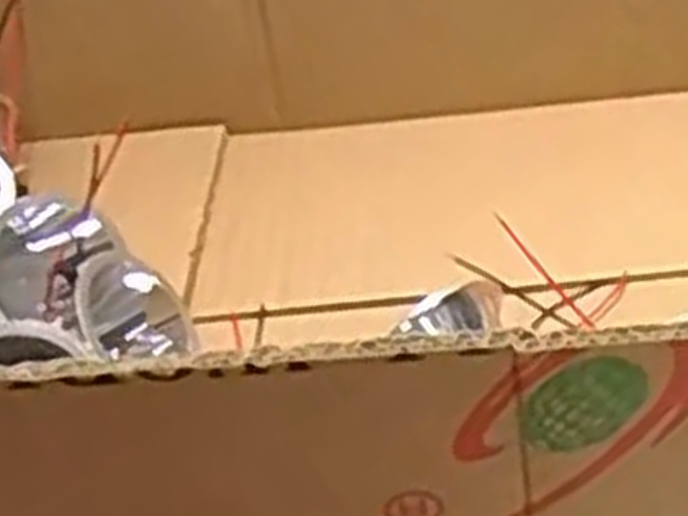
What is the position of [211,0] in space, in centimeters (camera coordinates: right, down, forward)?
(-4.4, -8.8, 44.7)

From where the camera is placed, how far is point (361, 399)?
26.7 cm

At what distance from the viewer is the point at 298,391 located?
10.47 inches

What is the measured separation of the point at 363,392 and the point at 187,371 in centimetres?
3.5

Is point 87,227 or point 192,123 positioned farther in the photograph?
point 192,123

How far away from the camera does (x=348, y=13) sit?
1.470 ft

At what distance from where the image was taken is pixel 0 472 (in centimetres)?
28.6

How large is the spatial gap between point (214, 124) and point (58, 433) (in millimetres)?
211

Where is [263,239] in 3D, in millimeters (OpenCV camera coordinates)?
(-25, -6, 433)

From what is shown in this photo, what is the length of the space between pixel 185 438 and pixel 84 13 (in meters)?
0.221

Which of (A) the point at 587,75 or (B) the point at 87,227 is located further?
(A) the point at 587,75

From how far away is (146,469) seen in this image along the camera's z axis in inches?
11.12

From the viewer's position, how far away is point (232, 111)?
1.545 ft

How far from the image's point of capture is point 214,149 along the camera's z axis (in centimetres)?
46.5

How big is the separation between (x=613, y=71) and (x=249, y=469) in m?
0.237

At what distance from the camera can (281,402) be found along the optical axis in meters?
0.268

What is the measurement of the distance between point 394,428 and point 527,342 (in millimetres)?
36

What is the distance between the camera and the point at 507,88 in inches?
18.27

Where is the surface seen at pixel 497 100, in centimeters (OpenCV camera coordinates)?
(5.6, -5.8, 46.7)

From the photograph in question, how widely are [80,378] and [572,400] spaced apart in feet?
0.324
